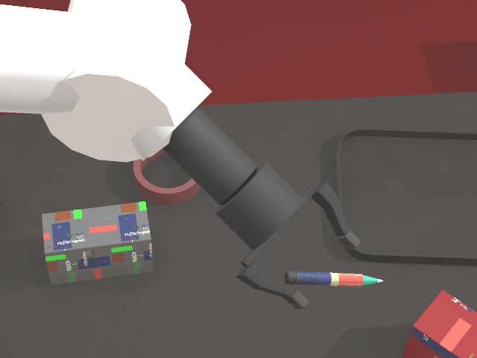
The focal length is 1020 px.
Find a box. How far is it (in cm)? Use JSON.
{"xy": [97, 242], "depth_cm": 123.2}
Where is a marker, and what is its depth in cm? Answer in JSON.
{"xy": [328, 279], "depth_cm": 87.7}
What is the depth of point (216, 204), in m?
1.364
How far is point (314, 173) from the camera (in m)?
1.402
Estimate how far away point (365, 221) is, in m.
1.352
